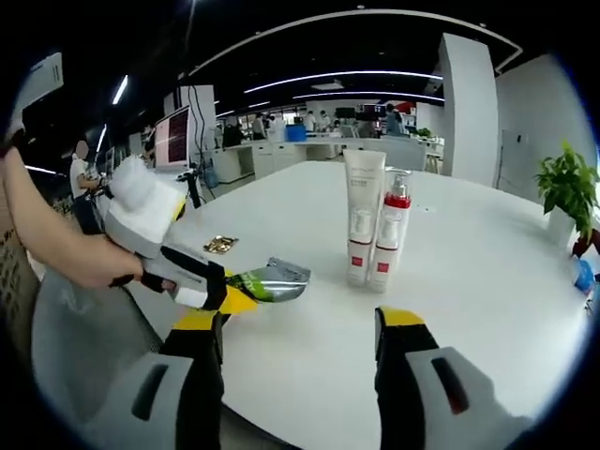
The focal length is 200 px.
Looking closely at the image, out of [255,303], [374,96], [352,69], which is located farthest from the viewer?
[374,96]

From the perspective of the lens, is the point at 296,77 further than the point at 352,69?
Yes

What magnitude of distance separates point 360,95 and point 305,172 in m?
5.183

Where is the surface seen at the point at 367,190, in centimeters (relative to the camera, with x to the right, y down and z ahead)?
(9.8, -4.7, 26.5)

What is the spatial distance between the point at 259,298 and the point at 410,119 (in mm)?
6173

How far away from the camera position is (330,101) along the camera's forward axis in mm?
4797

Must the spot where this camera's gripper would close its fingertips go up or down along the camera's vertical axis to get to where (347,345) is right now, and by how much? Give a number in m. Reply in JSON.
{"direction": "down", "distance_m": 0.086}

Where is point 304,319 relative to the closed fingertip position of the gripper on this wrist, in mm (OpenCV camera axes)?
(-4, 68, 108)

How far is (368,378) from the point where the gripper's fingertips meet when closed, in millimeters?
126

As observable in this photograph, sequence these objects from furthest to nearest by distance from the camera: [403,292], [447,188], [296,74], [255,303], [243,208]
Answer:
1. [296,74]
2. [447,188]
3. [243,208]
4. [403,292]
5. [255,303]

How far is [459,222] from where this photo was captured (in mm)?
409

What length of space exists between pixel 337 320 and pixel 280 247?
200 millimetres

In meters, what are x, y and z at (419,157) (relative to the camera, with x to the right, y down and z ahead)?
(0.729, -0.404, 0.975)

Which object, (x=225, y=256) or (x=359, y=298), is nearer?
(x=359, y=298)

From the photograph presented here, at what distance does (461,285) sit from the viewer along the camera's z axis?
9.16 inches

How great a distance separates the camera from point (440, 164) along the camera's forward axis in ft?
7.619

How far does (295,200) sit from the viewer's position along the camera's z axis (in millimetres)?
617

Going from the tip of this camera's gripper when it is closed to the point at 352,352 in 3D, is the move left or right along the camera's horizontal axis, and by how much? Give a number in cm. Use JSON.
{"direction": "right", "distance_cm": 5.0}

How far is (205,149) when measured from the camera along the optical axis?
3600mm

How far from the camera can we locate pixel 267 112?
4943 millimetres

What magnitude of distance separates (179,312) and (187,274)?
0.465ft

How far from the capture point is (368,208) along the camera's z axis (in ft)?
0.895

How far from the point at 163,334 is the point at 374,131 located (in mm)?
4317

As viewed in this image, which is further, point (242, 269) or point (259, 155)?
point (259, 155)

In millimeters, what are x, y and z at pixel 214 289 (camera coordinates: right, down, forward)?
(-84, 65, 178)

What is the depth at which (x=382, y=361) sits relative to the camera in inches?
2.75

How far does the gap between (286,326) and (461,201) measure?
72.4 cm
